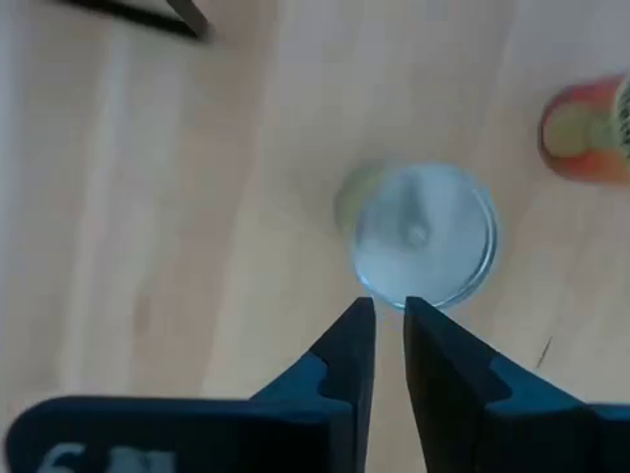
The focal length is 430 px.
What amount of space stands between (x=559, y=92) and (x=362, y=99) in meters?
0.129

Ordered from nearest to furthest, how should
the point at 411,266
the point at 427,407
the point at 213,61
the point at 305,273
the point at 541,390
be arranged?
the point at 541,390 → the point at 427,407 → the point at 411,266 → the point at 213,61 → the point at 305,273

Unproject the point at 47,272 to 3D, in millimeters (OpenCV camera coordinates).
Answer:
(-170, 23, 282)

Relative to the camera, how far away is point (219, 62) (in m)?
0.261

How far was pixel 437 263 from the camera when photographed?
0.571 ft

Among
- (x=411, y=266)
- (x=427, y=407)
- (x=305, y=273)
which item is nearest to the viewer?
(x=427, y=407)

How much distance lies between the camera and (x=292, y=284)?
11.37 inches

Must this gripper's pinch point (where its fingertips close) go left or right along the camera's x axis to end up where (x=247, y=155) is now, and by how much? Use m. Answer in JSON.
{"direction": "left", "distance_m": 0.060}

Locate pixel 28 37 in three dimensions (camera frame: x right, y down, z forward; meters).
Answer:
(-0.164, -0.114, 0.256)

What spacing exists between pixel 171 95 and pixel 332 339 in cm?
23.1

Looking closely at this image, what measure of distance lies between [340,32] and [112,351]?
25.5cm

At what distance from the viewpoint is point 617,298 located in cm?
29.7

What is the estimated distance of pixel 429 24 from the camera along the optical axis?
25.9cm

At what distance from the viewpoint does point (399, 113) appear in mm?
269

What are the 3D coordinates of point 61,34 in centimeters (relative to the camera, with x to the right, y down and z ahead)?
(-14.6, -11.7, 25.6)

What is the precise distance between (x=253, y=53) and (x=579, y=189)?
235mm

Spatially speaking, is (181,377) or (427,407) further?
(181,377)

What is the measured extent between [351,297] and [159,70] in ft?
0.612

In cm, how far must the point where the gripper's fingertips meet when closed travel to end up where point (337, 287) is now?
18.2

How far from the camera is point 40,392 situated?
0.978ft

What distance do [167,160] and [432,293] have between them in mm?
184

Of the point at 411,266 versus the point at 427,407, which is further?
the point at 411,266

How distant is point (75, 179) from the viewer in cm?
27.2

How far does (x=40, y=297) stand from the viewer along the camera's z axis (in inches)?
11.24

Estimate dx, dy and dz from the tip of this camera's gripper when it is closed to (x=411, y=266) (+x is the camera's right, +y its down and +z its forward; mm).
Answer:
(22, -8, 66)

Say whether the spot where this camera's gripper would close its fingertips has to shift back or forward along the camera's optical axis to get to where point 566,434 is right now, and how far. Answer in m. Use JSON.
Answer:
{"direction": "back", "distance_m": 0.071}

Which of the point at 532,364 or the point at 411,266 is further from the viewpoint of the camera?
the point at 532,364
